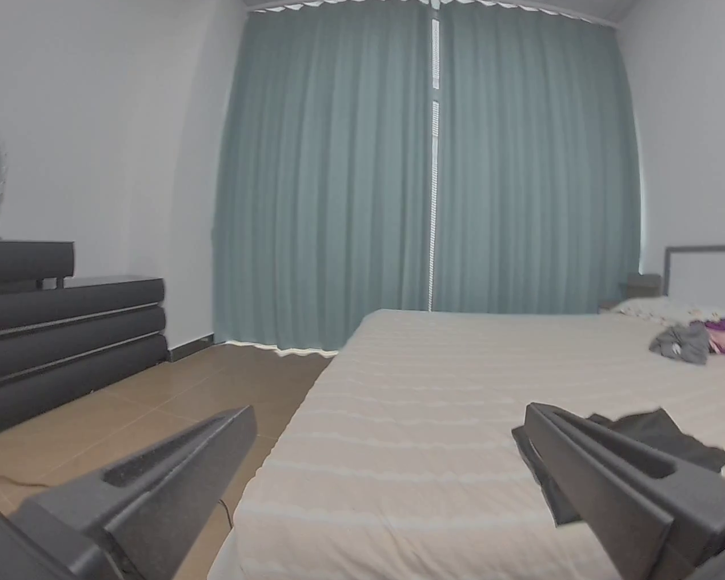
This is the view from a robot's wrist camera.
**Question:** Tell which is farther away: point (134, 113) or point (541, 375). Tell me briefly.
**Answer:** Looks like point (134, 113).

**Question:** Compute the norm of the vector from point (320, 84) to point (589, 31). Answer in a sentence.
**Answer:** It comes to 2.35 m.

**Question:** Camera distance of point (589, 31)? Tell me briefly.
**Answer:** Roughly 1.49 m.

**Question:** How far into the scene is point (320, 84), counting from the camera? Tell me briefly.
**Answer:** About 1.89 m.

